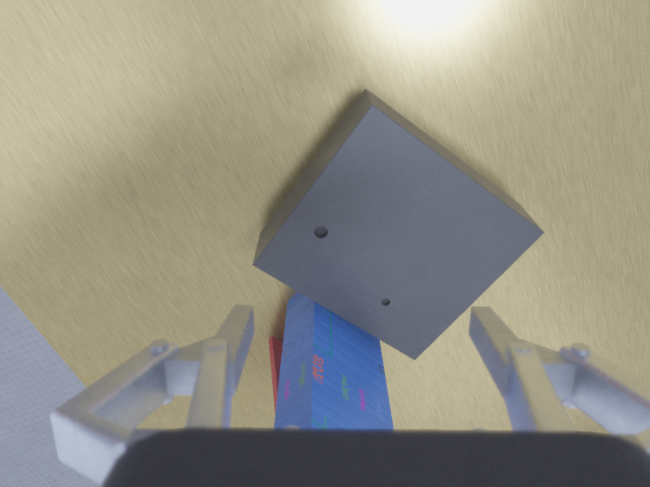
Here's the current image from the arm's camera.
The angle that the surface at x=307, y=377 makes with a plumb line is 0 degrees.
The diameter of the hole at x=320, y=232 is 0.3 inches.
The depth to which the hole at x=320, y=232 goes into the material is 0.2 inches.
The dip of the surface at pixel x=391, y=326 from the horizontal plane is 0 degrees.
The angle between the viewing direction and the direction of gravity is 28 degrees.
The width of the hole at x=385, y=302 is 0.2 inches.
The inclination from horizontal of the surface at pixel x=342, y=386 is 90 degrees.
